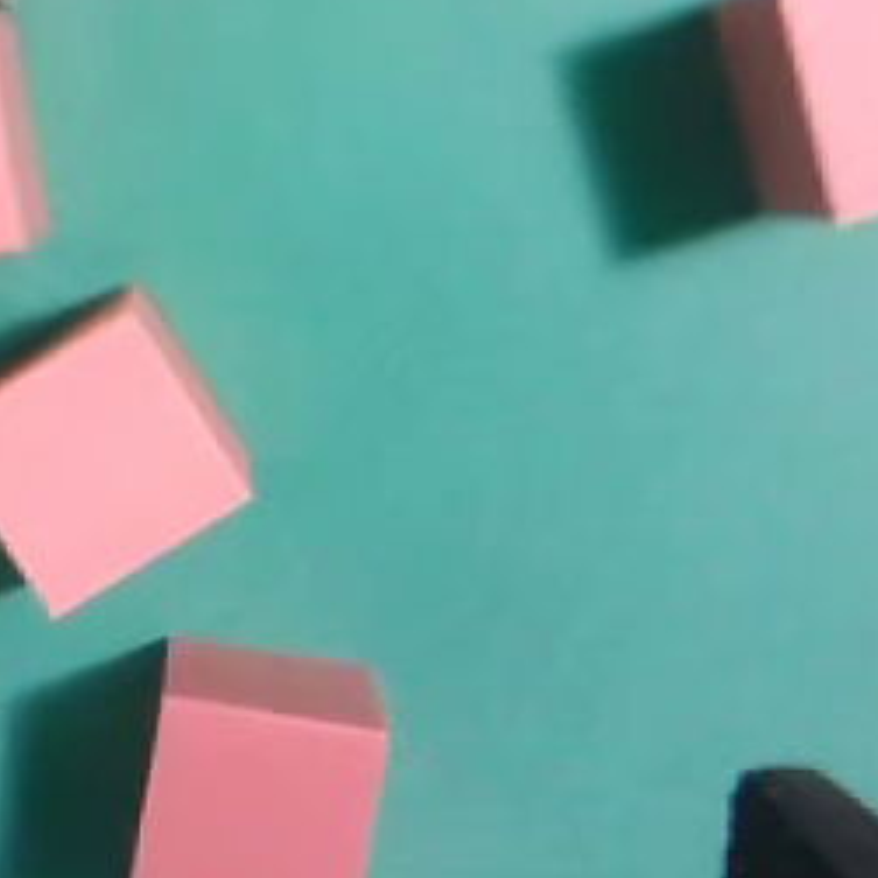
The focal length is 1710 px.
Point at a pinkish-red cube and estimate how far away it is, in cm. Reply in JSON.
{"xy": [267, 774], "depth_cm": 22.3}
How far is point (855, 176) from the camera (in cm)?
21.1
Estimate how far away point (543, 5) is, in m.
0.230
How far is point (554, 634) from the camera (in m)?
0.247
